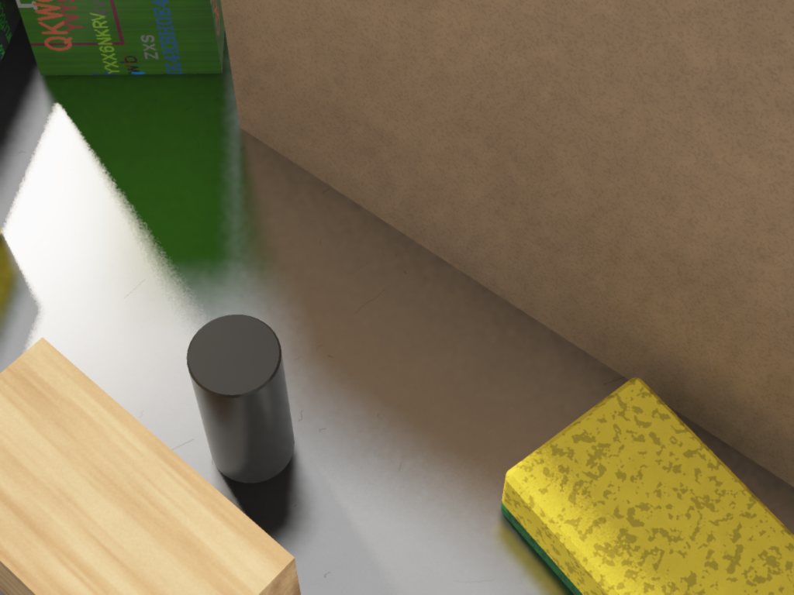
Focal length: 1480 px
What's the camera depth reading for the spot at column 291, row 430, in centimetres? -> 49
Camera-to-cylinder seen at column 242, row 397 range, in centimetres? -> 44
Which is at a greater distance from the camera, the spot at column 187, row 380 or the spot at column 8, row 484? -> spot at column 187, row 380
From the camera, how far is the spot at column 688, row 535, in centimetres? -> 46
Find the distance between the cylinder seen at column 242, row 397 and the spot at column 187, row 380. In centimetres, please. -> 8
